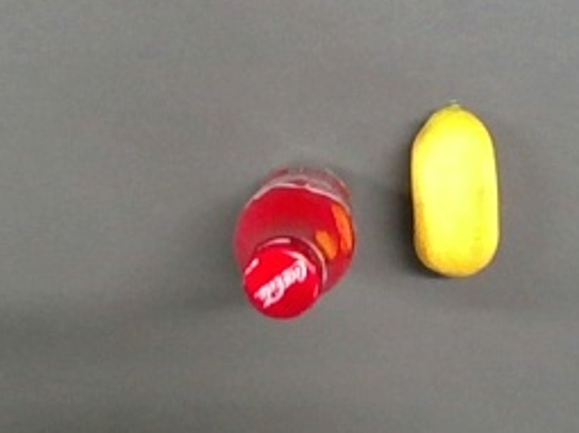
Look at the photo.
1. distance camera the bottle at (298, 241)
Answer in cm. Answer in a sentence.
The depth of the bottle at (298, 241) is 31.7 cm.
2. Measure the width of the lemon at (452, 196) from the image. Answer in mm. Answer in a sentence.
The lemon at (452, 196) is roughly 43 mm across.
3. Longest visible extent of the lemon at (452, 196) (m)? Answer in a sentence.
The estimate for the length of the lemon at (452, 196) is 0.088 m.
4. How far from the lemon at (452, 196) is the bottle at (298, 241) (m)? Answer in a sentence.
The Euclidean distance from the bottle at (298, 241) to the lemon at (452, 196) measures 0.143 m.
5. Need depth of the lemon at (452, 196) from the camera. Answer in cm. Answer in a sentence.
Measured from the camera, the lemon at (452, 196) is 43.8 cm away.
